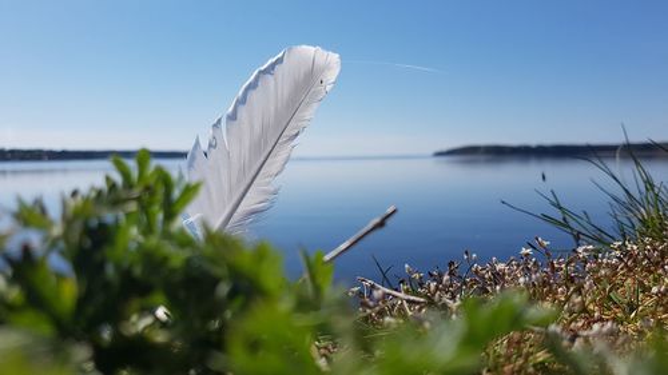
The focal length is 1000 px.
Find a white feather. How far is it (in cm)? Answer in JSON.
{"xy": [257, 138], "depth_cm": 51.2}
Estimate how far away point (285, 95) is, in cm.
52.8
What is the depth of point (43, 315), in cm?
28.3
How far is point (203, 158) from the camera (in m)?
0.499
